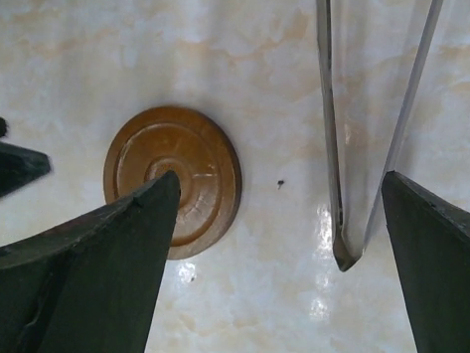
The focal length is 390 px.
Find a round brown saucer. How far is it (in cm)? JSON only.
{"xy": [168, 138], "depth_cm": 28.0}
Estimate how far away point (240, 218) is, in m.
0.273
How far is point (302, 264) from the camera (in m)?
0.260
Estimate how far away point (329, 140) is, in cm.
25.5
